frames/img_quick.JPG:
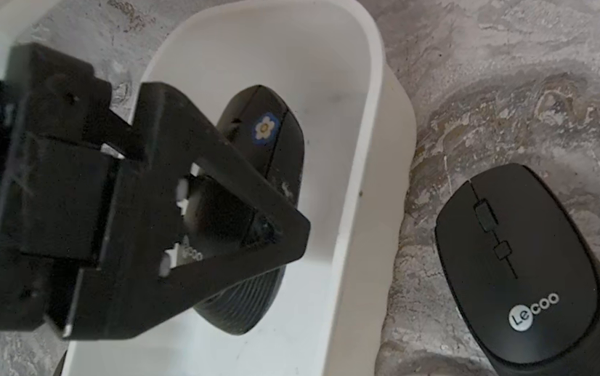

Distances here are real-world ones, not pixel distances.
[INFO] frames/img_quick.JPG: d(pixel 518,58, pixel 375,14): 0.10 m
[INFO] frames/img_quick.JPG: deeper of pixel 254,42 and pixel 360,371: Pixel 254,42
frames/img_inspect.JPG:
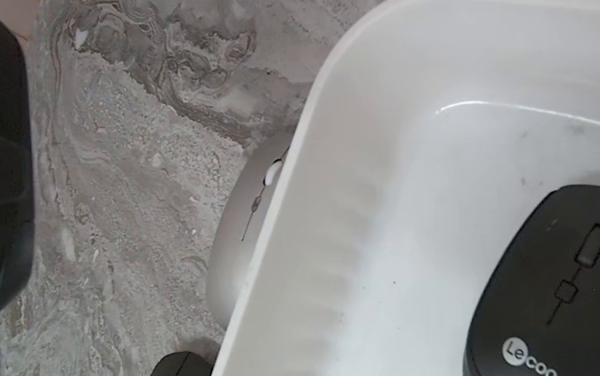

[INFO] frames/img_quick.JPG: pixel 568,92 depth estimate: 0.22 m
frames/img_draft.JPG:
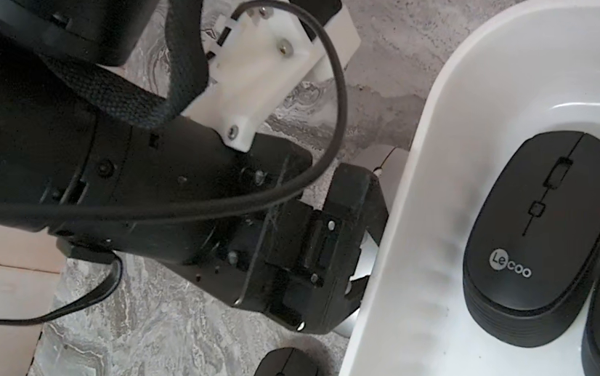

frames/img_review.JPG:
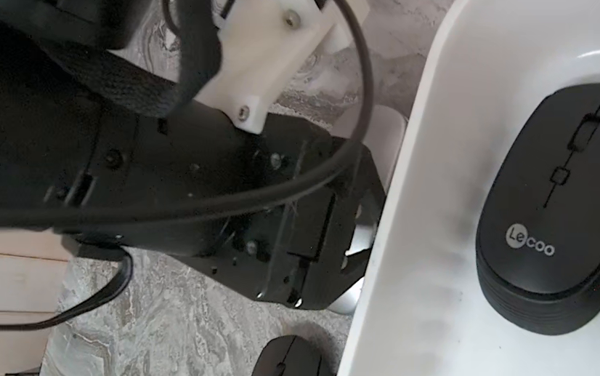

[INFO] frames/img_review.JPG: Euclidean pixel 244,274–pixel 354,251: 0.05 m
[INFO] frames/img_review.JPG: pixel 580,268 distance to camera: 0.16 m
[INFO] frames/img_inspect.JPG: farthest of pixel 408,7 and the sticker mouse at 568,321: Pixel 408,7
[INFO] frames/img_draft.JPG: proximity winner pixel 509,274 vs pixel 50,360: Pixel 509,274
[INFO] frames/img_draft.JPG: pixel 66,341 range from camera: 0.54 m
